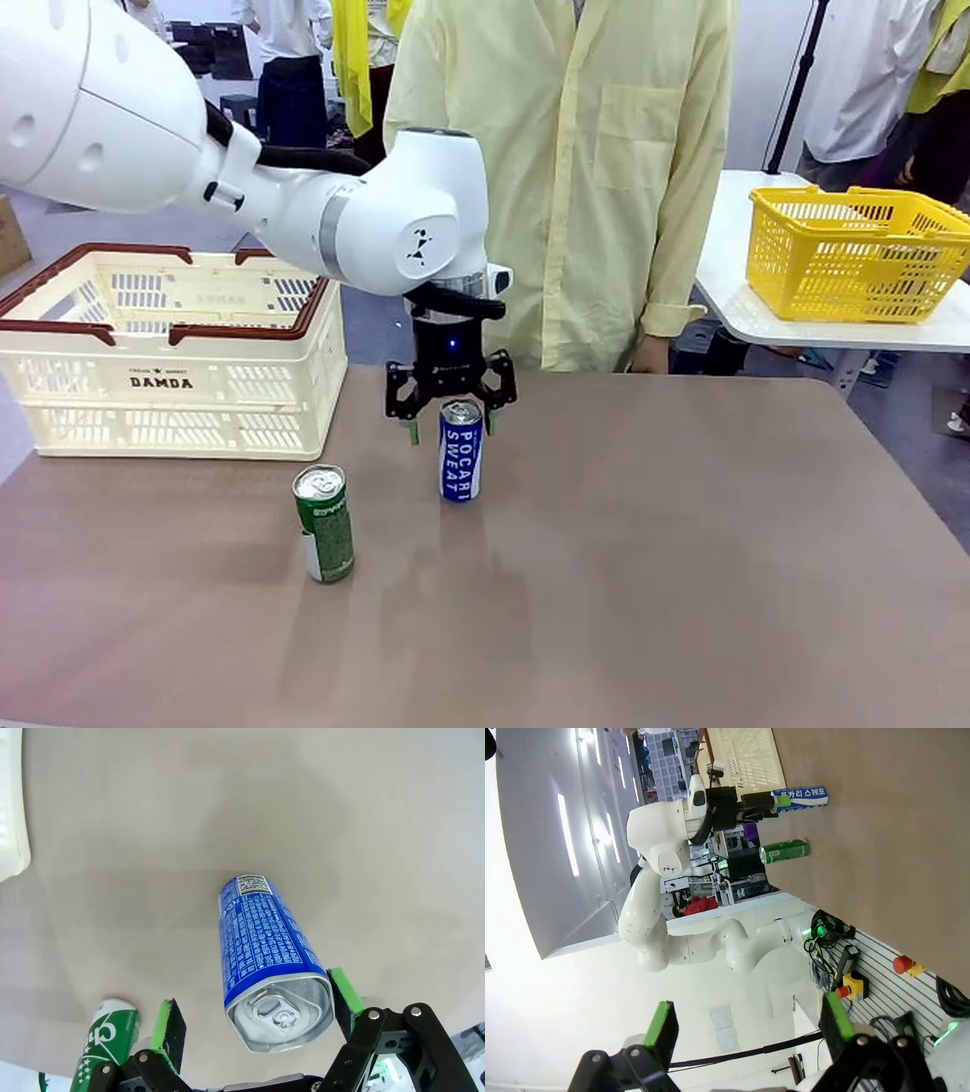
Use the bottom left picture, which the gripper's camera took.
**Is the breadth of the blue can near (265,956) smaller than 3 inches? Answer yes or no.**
yes

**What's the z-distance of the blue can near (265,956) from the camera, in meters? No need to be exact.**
Somewhere near 0.13 meters.

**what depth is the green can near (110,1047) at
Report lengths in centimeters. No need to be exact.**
About 21 centimeters.

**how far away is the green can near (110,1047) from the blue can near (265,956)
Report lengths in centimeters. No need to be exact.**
Looks like 18 centimeters.

